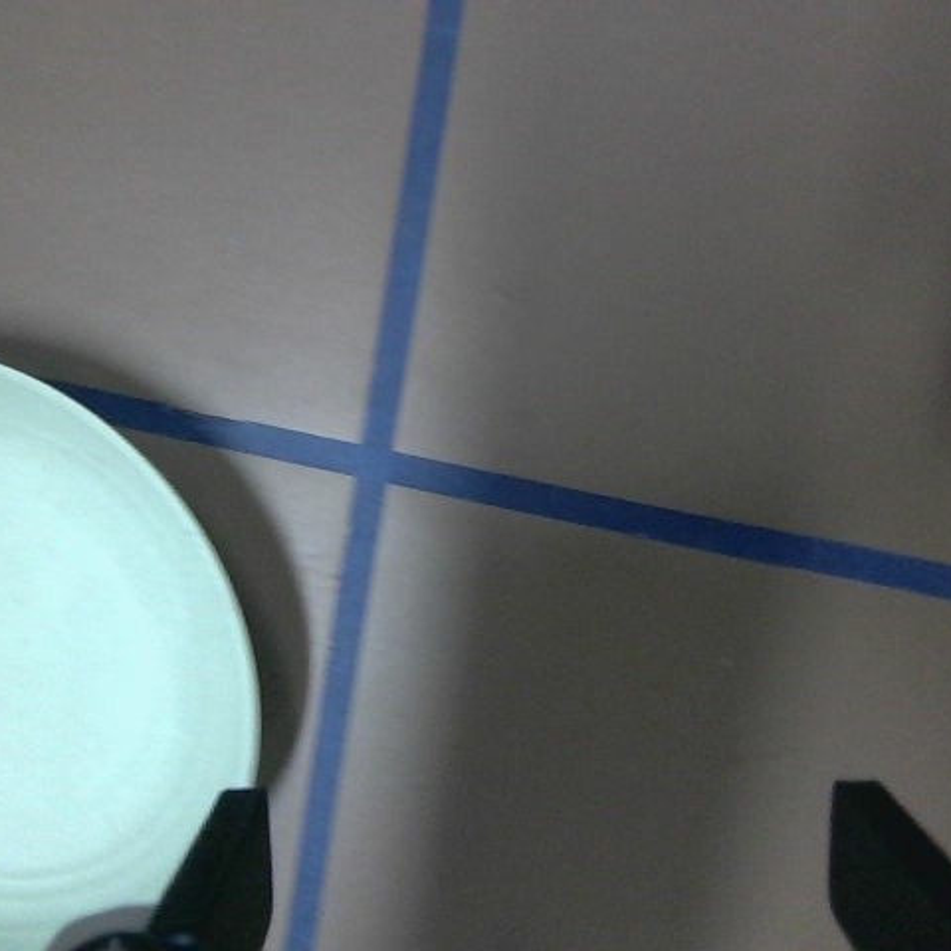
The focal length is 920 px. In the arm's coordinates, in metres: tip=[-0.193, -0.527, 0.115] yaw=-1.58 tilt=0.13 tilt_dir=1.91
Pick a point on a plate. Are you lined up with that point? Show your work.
Plate: pixel (38, 747)
Where the gripper would land: (563, 612)
Error right in the picture ≈ -0.171 m
Error up in the picture ≈ -0.051 m
Picture right, in the arm's axes = (cos(yaw), sin(yaw)) = (cos(-1.58), sin(-1.58)) = (-0.009, -1.000)
Picture up, in the arm's axes = (-sin(yaw), cos(yaw)) = (1.000, -0.009)
Move = error right × picture right + error up × picture up = -0.171 × (-0.009, -1.000) + (-0.051) × (1.000, -0.009) = (-0.049, 0.171) m
Goal = tip + move = (-0.193, -0.527) + (-0.049, 0.171) = (-0.242, -0.356) m
Length of the move = √((-0.049)² + 0.171²) = 0.178 m
Lined up (within 0.02 m)? 0.178 ≥ 0.02, so no
